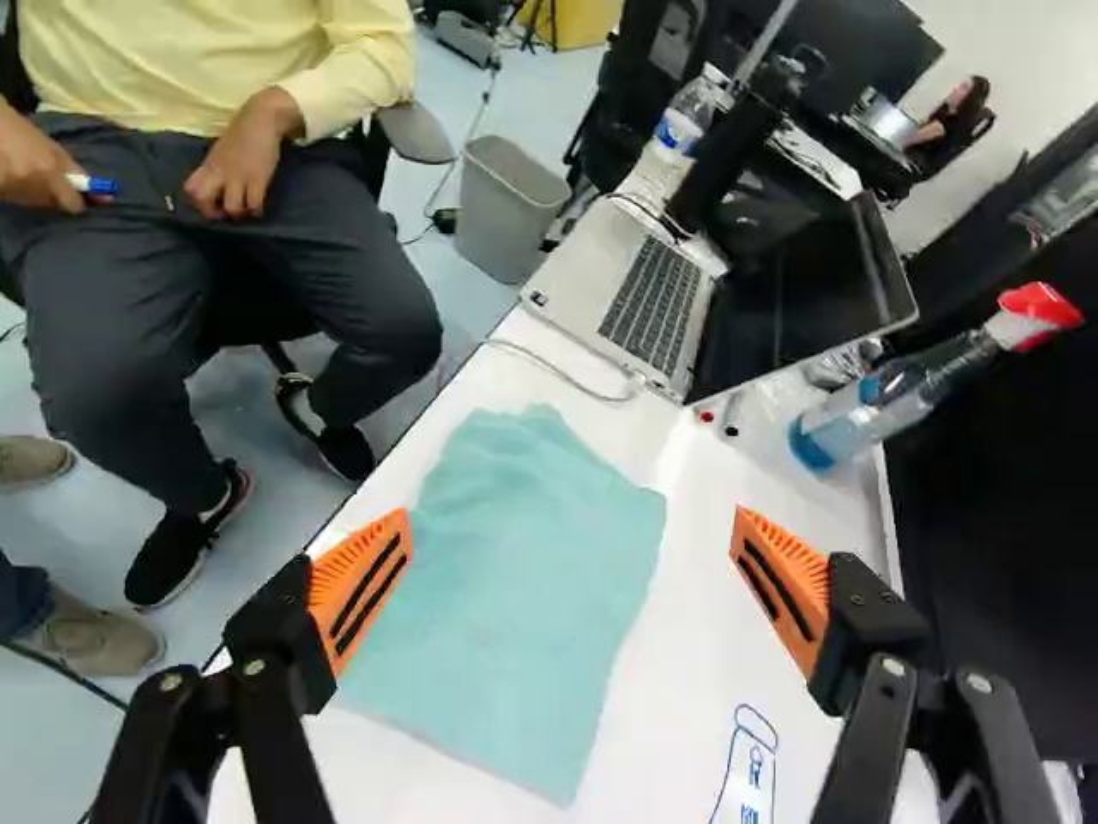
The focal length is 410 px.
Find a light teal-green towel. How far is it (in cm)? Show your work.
Pixel: (486, 656)
Edge pixels: (450, 754), (583, 443)
Apparent span = sqrt((583 - 450)^2 + (754 - 443)^2) = 338 px
True span: about 23.4 cm
Distance = focal length * true span / apparent span = 410 * 23.4 / 338 = 28.4 cm
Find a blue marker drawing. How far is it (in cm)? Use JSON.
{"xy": [748, 788], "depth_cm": 29.4}
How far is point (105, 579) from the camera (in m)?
0.756
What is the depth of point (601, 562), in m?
0.312
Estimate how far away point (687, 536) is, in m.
0.388
